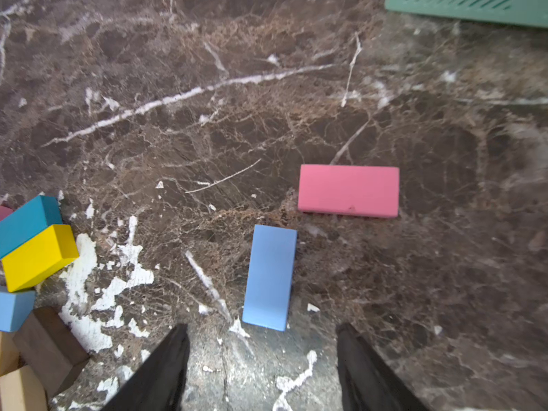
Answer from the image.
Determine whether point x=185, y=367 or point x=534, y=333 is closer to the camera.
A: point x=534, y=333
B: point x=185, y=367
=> B
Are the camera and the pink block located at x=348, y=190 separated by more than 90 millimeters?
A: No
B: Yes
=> B
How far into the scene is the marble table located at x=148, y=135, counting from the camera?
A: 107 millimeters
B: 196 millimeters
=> B
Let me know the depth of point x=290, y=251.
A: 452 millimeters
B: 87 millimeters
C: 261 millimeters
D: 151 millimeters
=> D
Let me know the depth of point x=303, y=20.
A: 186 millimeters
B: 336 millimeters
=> A
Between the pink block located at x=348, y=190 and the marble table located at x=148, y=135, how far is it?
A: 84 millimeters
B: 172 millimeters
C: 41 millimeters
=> B
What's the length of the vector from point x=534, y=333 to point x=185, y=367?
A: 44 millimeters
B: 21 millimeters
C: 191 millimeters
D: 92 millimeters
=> C
